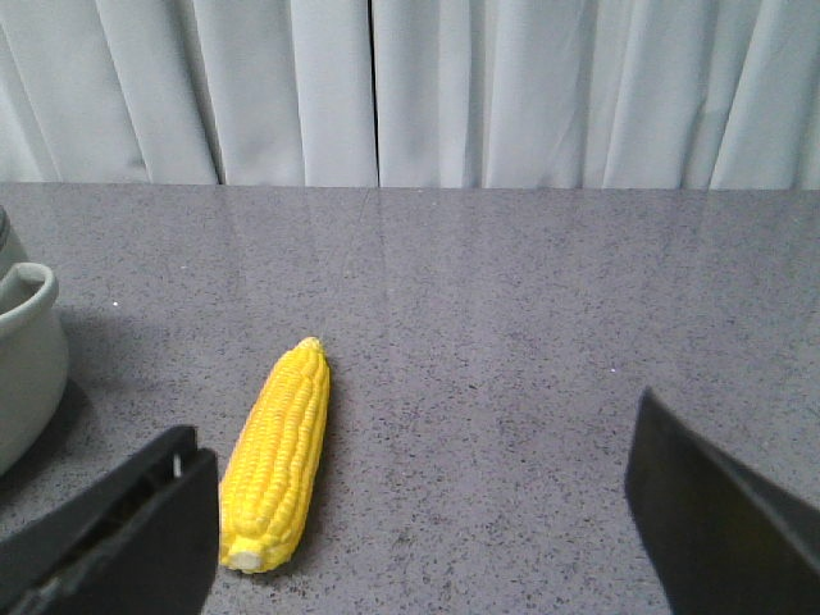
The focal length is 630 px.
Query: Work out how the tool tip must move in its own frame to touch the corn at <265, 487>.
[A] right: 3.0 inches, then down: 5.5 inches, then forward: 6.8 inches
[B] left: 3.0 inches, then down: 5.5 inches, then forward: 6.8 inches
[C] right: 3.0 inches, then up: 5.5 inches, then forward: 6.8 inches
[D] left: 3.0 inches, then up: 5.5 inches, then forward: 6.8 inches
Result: [B] left: 3.0 inches, then down: 5.5 inches, then forward: 6.8 inches
